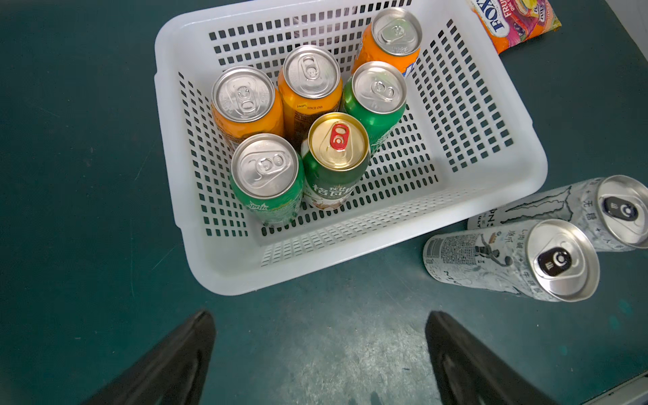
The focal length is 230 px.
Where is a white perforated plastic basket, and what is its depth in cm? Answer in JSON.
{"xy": [315, 259], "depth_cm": 18.6}
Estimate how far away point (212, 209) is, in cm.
22.0
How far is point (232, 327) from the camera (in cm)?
26.3
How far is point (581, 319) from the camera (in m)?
0.30
